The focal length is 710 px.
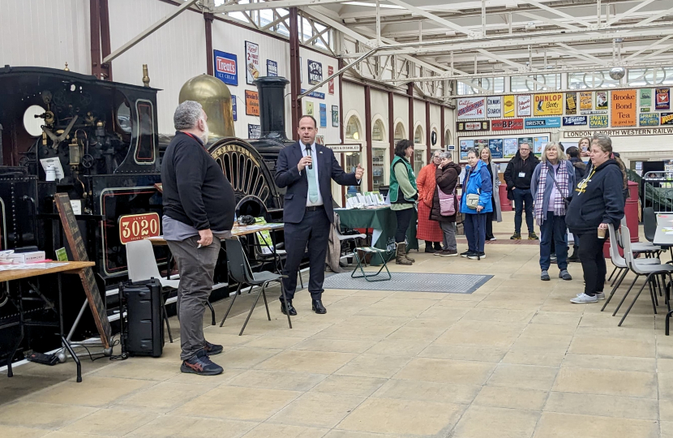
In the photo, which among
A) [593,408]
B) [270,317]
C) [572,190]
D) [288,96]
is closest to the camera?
[593,408]

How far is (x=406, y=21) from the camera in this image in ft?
55.7

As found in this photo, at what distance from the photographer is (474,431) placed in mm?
3359

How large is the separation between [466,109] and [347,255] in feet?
63.5

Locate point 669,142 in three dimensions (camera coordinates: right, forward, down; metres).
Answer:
(11.71, 25.09, -2.70)

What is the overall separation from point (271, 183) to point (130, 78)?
2858mm

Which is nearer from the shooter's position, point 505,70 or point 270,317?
point 270,317

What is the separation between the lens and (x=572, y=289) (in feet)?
23.6

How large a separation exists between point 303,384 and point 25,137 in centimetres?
343

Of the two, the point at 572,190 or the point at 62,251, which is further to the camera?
the point at 572,190

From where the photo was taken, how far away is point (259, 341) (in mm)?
5359

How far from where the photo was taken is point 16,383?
4.45 m

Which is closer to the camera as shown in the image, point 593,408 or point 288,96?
point 593,408

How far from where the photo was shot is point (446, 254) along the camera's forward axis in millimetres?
10234

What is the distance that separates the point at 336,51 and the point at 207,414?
13.8 m

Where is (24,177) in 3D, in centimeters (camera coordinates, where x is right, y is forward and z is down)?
(-214, 489, -29)

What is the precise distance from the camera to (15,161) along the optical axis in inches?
235

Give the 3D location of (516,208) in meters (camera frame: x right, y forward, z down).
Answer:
(2.95, 11.64, -0.18)

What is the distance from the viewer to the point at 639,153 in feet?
82.8

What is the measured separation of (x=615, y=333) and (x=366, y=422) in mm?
2617

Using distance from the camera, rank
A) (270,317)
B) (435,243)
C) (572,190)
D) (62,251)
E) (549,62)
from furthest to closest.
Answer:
(549,62)
(435,243)
(572,190)
(270,317)
(62,251)

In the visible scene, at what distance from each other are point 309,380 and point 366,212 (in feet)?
16.5

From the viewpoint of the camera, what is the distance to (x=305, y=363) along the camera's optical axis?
4.67 meters
